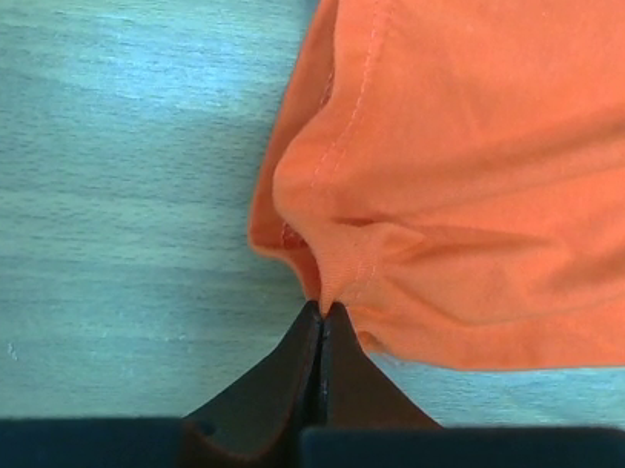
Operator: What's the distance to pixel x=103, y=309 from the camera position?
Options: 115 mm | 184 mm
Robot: 184 mm
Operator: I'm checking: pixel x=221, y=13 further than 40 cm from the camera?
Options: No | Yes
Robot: No
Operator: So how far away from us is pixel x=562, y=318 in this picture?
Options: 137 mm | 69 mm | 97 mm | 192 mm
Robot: 192 mm
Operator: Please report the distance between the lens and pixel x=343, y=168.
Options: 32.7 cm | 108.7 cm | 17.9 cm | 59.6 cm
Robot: 17.9 cm
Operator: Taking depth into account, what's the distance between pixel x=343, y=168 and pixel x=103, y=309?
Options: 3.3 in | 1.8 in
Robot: 3.3 in
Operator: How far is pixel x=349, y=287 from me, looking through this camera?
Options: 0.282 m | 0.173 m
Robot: 0.173 m
